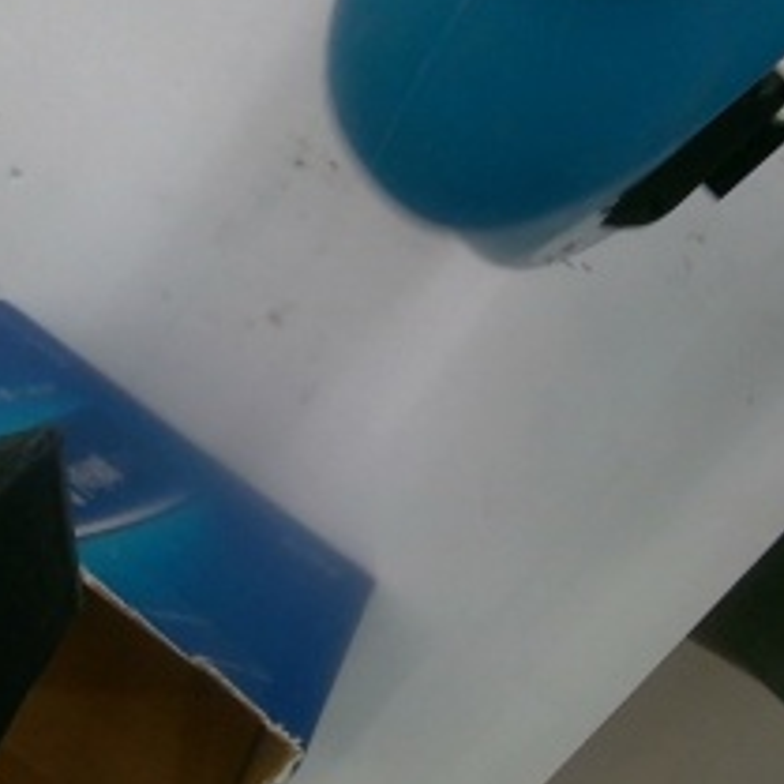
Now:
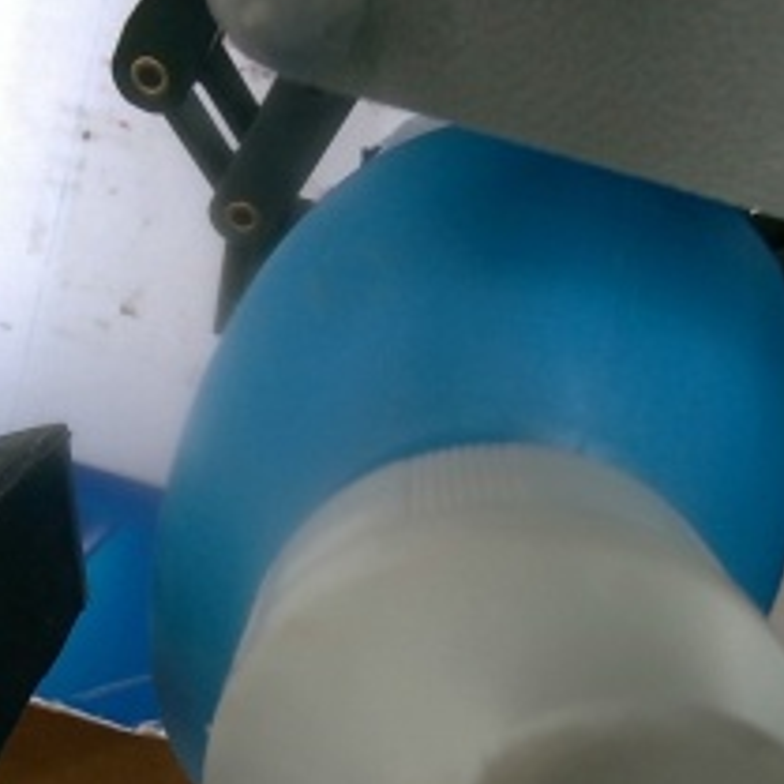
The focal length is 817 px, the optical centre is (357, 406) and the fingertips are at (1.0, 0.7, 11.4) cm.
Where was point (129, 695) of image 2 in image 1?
[189, 630]
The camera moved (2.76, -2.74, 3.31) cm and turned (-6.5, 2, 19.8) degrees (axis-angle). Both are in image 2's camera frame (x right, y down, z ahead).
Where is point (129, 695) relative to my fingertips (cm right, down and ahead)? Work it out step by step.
Match in image 1: (189, 630)
Lens distortion: small
Without the rotation = (189, 630) rotated by (6.5, -2, -19.8) degrees = (233, 583)
Disparity in y = 583 - 695 = -112 px
Pixels from centre = 583 - 406 = 177 px
Depth = (focal length * move down - pixels from centre * move ahead) / disparity = (817 * (-2.74) - 177 * 3.31) / (-112) = (-2238.58 - 585.87) / (-112) = -2824.45 / (-112) = 25.2 cm
Right of the camera = (x - centre x) * depth / focal length = (129 - 357) * 25.2 / 817 = -7.0 cm
Down from the camera = (y - centre y) * depth / focal length = (695 - 406) * 25.2 / 817 = 8.9 cm
From the fingertips = (right, down, depth) - fingertips = (-7.0, 8.9, 25.2) - (1.0, 0.7, 11.4) = (-8.0, 8.2, 13.8) cm
If I closed now, would that point be between the fingertips? no
